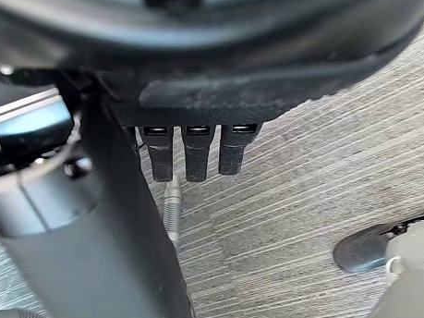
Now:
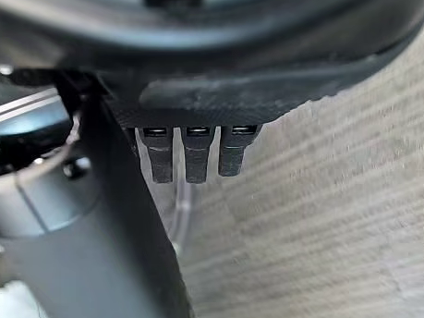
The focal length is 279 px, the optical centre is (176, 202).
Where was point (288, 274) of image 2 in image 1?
[276, 313]
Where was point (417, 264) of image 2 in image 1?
hidden
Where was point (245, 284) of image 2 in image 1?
out of view
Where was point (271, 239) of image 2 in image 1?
[259, 277]
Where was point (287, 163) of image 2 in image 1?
[277, 200]
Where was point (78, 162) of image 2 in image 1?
on the gripper
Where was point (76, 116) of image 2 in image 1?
on the gripper
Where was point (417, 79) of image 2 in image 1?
[405, 130]
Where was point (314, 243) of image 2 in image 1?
[303, 284]
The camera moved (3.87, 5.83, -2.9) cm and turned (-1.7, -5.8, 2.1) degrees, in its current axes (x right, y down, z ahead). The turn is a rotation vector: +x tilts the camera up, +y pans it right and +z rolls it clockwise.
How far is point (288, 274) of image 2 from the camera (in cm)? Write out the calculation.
Match in image 1: (276, 313)
Lens distortion: small
Without the rotation = (276, 313) rotated by (1.7, 5.8, -2.1) degrees = (312, 304)
Shift in y = 304 - 274 = 30 px
Pixels from centre = 304 - 202 = 102 px
Depth = (focal length * move down - pixels from centre * move ahead) / shift = (279 * 5.83 - 102 * (-2.9)) / 30 = (1626.57 - (-295.8)) / 30 = 1922.37 / 30 = 64.1 cm
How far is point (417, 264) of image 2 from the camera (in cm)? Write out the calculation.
Match in image 1: hidden, so can't triangulate
Depth ~ 50.2 cm
